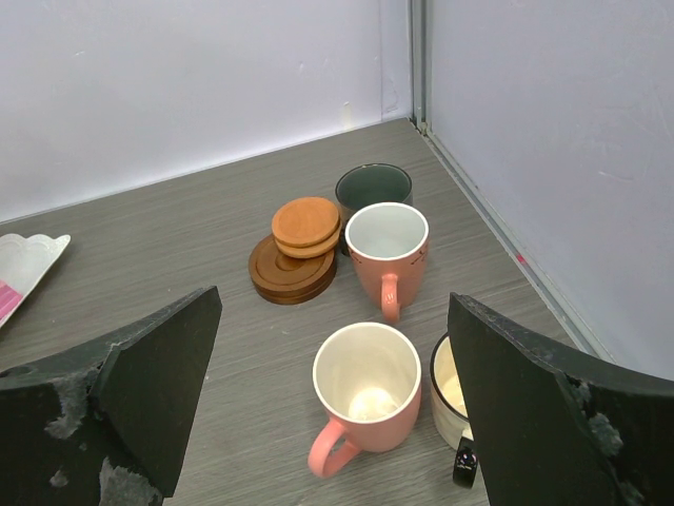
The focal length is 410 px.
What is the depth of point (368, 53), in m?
0.690
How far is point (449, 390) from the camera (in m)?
0.355
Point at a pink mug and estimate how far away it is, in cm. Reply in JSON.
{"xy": [365, 366], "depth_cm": 36.1}
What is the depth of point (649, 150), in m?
0.323
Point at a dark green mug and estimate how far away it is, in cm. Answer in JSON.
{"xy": [373, 183], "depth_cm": 51.2}
